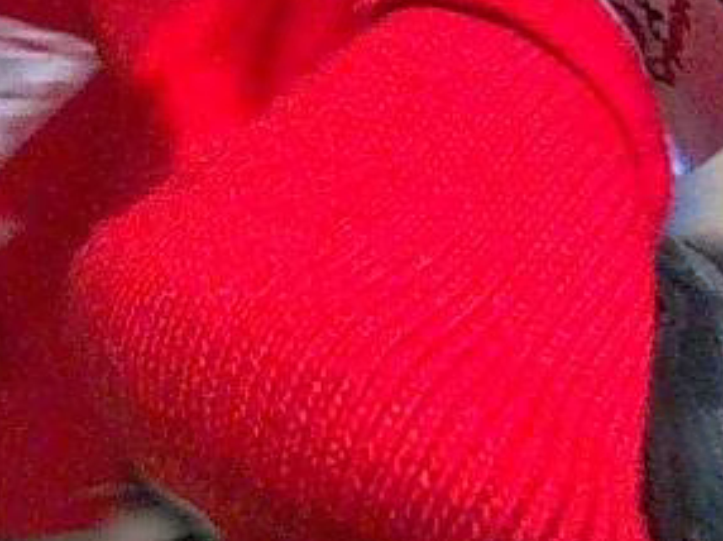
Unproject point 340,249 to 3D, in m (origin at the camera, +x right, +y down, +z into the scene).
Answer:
(-0.001, -0.001, 0.063)

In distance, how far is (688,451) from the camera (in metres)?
0.06

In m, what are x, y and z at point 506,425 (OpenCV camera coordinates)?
(0.008, 0.009, 0.057)

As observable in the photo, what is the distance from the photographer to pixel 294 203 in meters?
0.07

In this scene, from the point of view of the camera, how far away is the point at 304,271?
0.06m

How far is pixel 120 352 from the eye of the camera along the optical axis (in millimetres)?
66

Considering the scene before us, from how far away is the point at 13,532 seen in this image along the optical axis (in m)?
0.92

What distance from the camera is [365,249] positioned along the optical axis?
0.208 ft

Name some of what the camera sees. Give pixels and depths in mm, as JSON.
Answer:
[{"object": "red knit fabric", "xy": [395, 347], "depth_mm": 58}]

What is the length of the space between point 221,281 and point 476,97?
0.02m

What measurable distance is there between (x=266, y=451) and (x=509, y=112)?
1.18 inches

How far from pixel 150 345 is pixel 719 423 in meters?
0.04

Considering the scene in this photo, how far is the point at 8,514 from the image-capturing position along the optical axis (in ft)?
2.97

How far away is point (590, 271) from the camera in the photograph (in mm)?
66

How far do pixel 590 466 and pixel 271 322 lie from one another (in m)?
0.02
